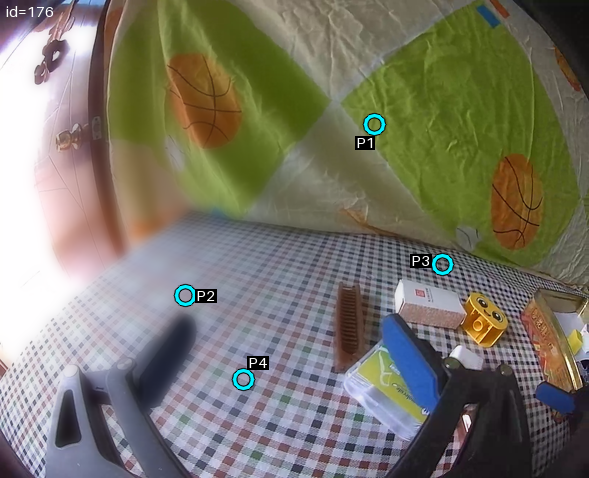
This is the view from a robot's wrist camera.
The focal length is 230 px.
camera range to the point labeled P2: 0.22 m
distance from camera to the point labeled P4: 0.15 m
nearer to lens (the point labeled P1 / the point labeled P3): The point labeled P1
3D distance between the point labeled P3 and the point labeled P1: 0.23 m
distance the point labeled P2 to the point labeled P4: 0.12 m
